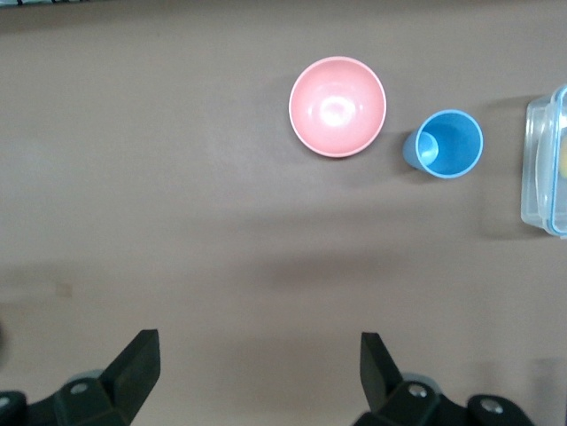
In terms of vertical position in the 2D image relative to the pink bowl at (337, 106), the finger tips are further down.
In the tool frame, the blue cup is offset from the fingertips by 249 millimetres to the right, 121 millimetres up and 344 millimetres forward.
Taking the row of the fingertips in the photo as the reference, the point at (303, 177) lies above it.
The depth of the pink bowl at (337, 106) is 514 millimetres.
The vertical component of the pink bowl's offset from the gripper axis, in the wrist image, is 179 millimetres up.
